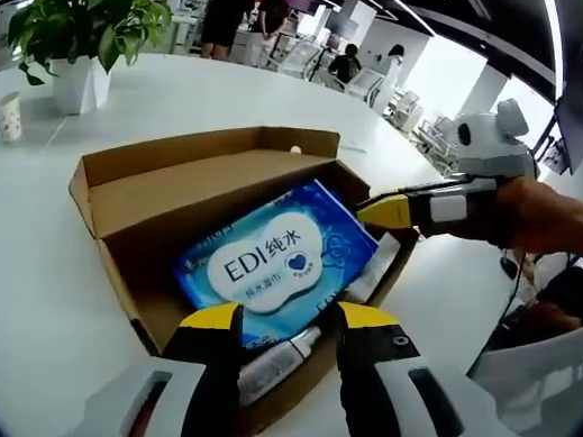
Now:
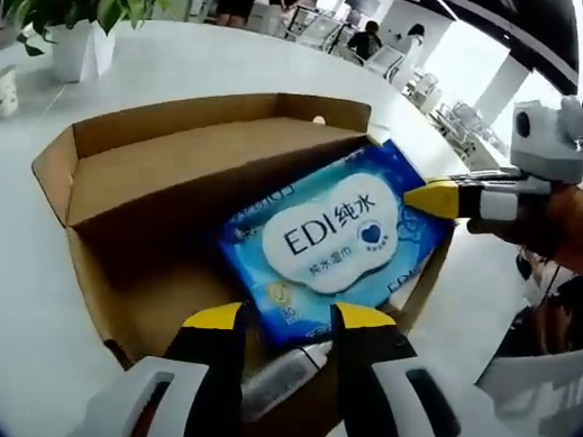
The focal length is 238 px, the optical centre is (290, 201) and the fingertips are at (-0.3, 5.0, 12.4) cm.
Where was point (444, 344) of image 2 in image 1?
[424, 342]
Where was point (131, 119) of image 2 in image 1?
[135, 153]
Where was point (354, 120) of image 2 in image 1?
[326, 148]
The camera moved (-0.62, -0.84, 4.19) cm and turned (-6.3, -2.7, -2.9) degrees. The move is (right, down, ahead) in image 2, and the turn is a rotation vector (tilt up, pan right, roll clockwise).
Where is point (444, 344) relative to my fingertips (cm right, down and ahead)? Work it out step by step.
In image 1: (424, 342)
Lens distortion: too large to triangulate
Estimated depth ≈ 21.8 cm
Right of the camera ≈ 19.9 cm
Down from the camera ≈ 18.6 cm
From the fingertips = (right, down, depth) − fingertips = (19.9, 18.6, 21.8) − (-0.3, 5.0, 12.4) = (20.2, 13.6, 9.4) cm
Between the fingers? no
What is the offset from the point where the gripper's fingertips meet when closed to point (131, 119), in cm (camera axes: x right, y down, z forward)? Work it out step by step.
In image 1: (135, 153)
Lens distortion: too large to triangulate
Estimated depth ≈ 20.1 cm
Right of the camera ≈ -17.0 cm
Down from the camera ≈ -8.7 cm
From the fingertips = (right, down, depth) − fingertips = (-17.0, -8.7, 20.1) − (-0.3, 5.0, 12.4) = (-16.7, -13.7, 7.7) cm
Between the fingers? no
